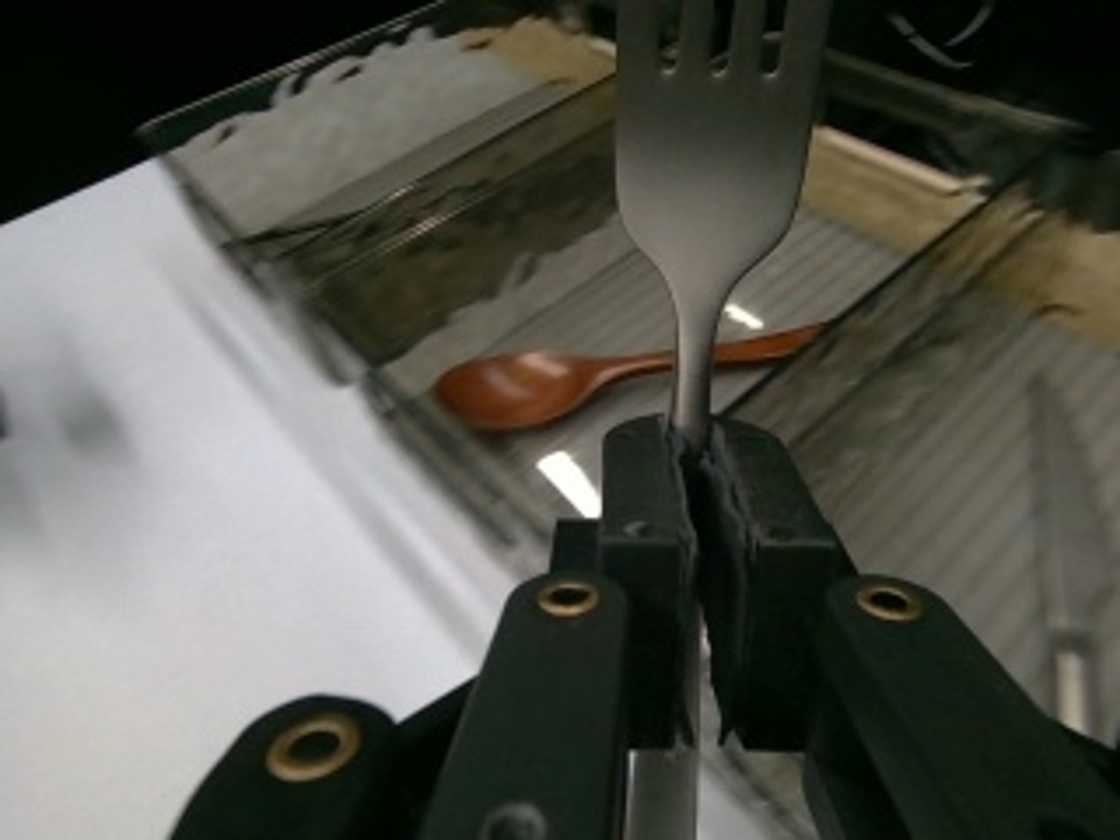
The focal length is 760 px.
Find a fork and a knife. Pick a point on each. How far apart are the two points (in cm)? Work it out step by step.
Fork: pixel (715, 120), depth ≈ 9.3 cm
Knife: pixel (1076, 551), depth ≈ 26.2 cm
Offset in the image plane ≈ 17.0 cm
Depth offset = 26.2 - 9.3 = 16.9 cm
Distance = √(offset in the image plane² + depth offset²) = √(17.0² + 16.9²) = 24.0 cm
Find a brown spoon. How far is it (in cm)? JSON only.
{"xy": [509, 393], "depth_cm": 31.2}
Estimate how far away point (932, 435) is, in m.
0.296
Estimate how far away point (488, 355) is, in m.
0.354
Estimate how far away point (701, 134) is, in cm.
9.3
